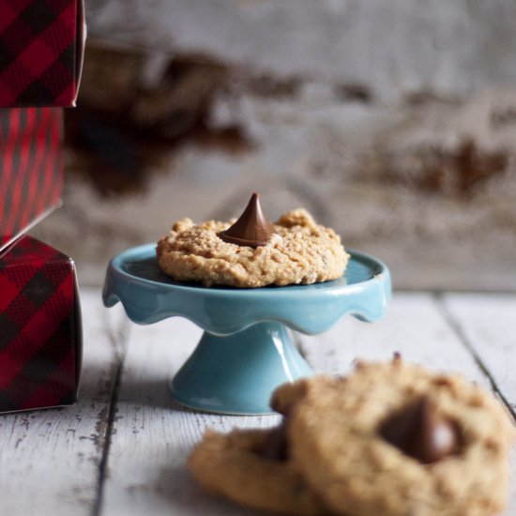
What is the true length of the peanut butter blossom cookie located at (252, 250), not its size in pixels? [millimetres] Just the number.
70
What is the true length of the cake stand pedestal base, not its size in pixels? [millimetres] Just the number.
51
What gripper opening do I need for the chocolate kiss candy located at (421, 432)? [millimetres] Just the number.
23
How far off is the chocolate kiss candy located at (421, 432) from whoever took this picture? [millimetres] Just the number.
365
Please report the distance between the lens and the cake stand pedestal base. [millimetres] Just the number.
466
